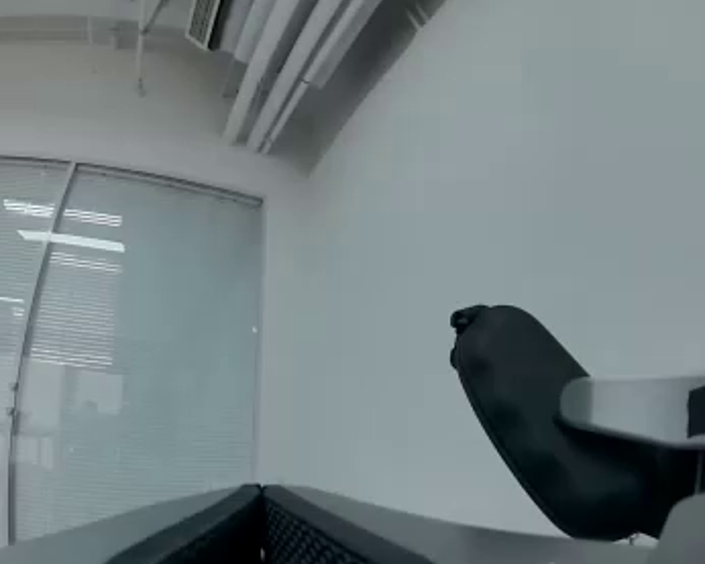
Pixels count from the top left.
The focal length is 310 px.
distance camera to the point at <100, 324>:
100cm
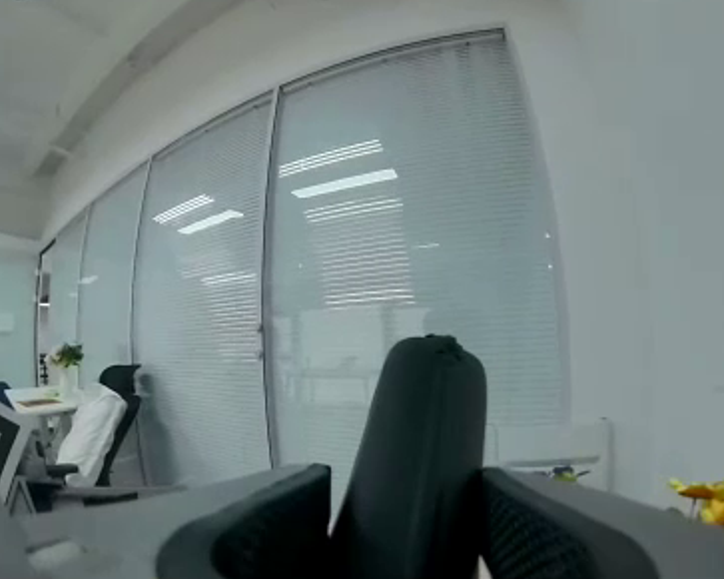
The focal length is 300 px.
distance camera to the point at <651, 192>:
65cm
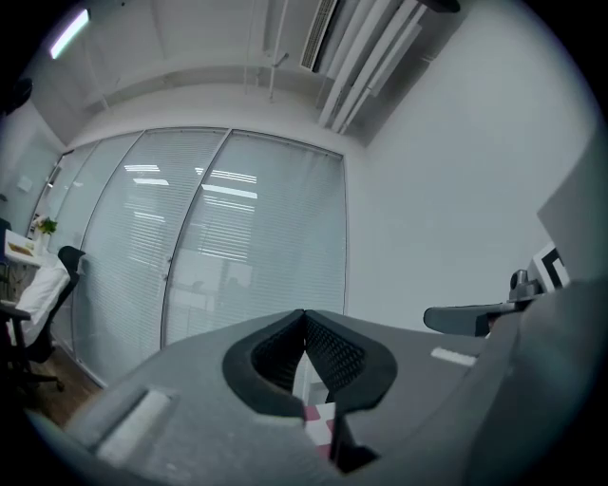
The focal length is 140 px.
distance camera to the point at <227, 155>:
92cm
